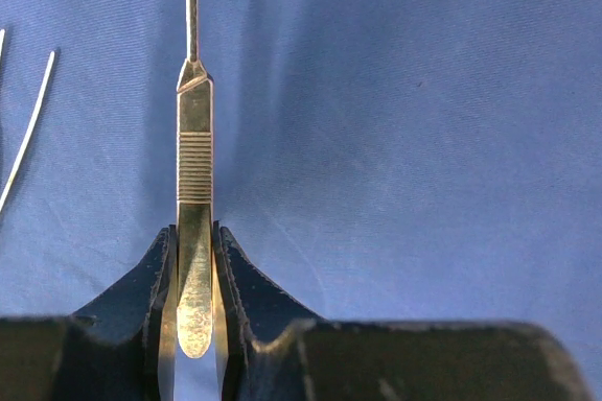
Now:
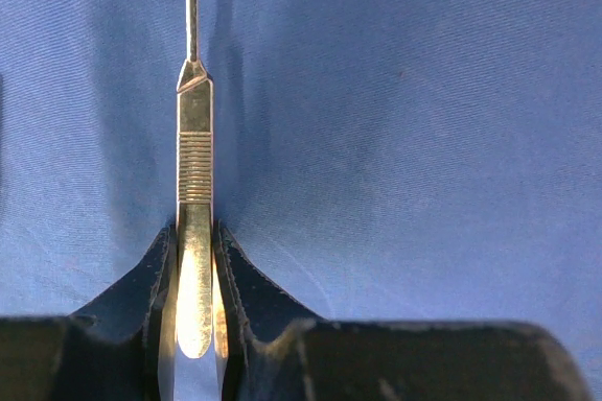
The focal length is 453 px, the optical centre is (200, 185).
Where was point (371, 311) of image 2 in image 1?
[362, 307]
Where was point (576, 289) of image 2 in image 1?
[541, 293]
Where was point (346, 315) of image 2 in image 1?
[343, 313]
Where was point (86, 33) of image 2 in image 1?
[151, 19]
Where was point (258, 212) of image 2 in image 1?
[276, 202]
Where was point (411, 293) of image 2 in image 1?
[400, 290]
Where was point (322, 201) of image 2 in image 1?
[335, 195]
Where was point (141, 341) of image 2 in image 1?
on the gripper
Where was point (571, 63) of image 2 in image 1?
[557, 88]
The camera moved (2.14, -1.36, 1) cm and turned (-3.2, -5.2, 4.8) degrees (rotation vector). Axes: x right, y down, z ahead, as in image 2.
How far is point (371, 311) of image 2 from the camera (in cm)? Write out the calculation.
Same point in image 1: (362, 307)
Lens distortion: small
Corrected for the turn = (362, 307) rotated by (3.2, 5.2, -4.8) degrees = (417, 268)
Shift in x = 417 − 371 = 46 px
Pixels from centre = 417 − 200 = 217 px
Depth = (focal length × move right − pixels from centre × move ahead) / shift = (453 × 2.14 − 217 × 1) / 46 = (969.42 − 217) / 46 = 752.42 / 46 = 16.4 cm
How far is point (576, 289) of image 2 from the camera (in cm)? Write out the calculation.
Same point in image 1: (541, 293)
Lens distortion: small
Corrected for the turn = (541, 293) rotated by (3.2, 5.2, -4.8) degrees = (614, 241)
Shift in y = 241 − 289 = -48 px
Pixels from centre = 241 − 185 = 56 px
Depth = (focal length × move down − pixels from centre × move ahead) / shift = (453 × (-1.36) − 56 × 1) / (-48) = (-616.08 − 56) / (-48) = -672.08 / (-48) = 14.0 cm
